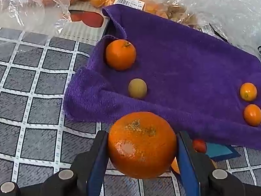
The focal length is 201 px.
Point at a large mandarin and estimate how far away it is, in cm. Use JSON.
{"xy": [142, 144], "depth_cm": 10.0}
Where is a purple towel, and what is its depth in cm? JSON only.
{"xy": [184, 68], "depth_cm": 32.5}
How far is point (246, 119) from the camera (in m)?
0.285
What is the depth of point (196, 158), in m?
0.088
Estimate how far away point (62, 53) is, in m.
0.255
